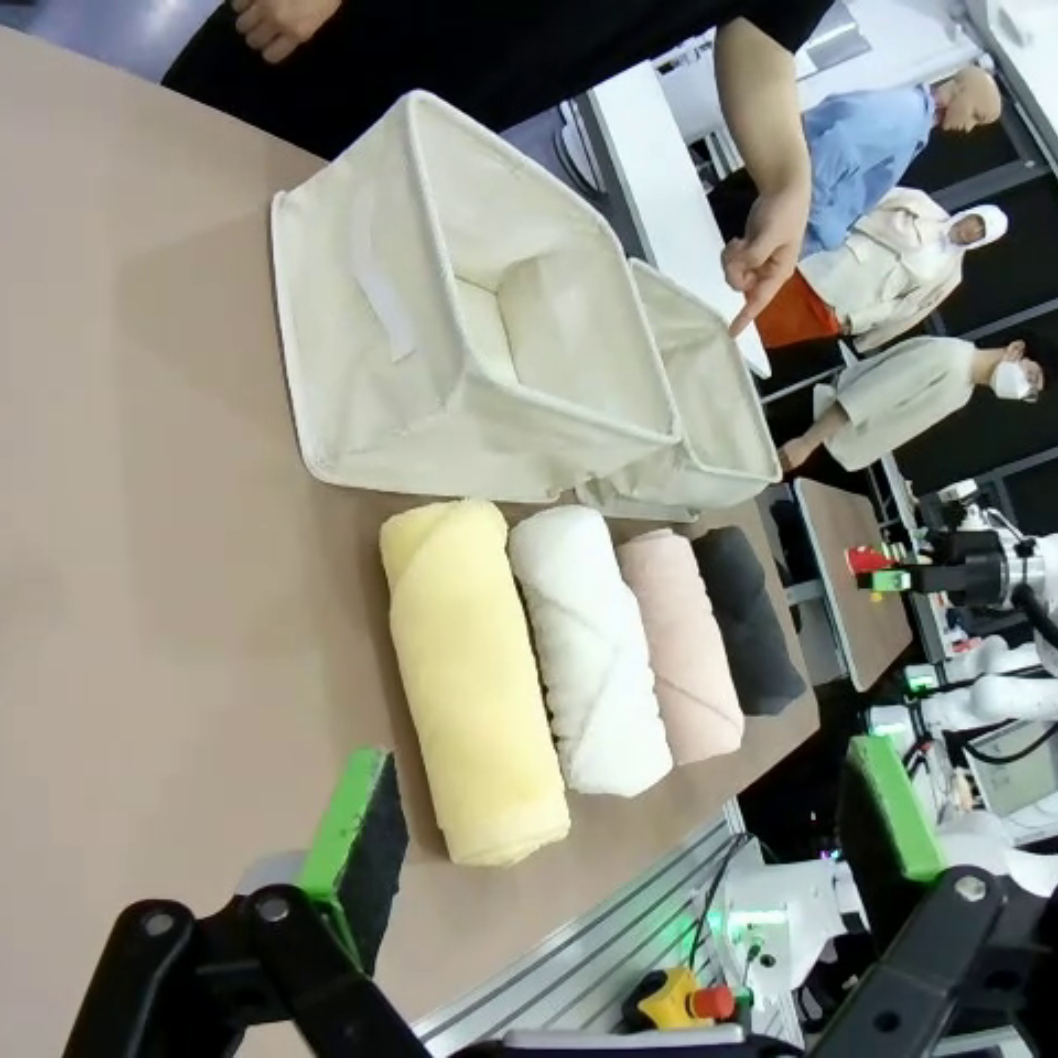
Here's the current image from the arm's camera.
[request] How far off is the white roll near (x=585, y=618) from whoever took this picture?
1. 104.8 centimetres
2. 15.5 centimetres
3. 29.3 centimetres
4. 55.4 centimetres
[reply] 4. 55.4 centimetres
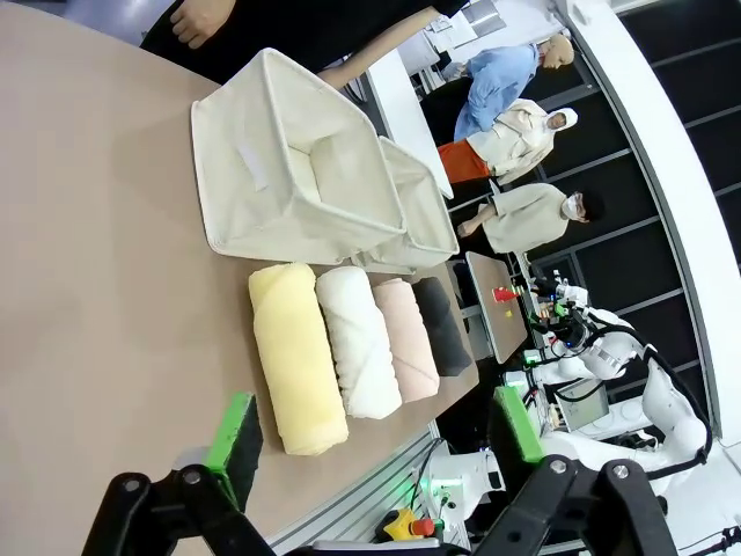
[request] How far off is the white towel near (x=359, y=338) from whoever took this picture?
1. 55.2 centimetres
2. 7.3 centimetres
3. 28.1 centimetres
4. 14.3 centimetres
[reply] 1. 55.2 centimetres
